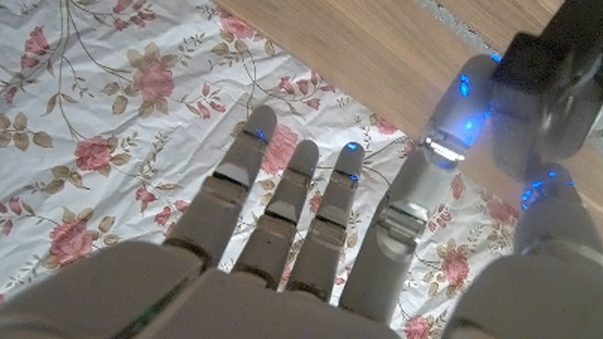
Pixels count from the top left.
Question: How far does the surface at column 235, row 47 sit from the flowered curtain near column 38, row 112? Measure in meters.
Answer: Roughly 0.278 m.

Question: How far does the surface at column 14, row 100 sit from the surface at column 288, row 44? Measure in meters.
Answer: Roughly 0.372 m.

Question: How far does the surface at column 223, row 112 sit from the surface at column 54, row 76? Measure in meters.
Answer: Roughly 0.219 m.

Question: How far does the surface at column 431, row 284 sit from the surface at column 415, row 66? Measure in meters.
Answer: Roughly 0.343 m.

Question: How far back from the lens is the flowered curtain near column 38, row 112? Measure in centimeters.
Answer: Somewhere near 50.8 cm.

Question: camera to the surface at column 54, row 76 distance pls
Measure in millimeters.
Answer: That's 517 mm.

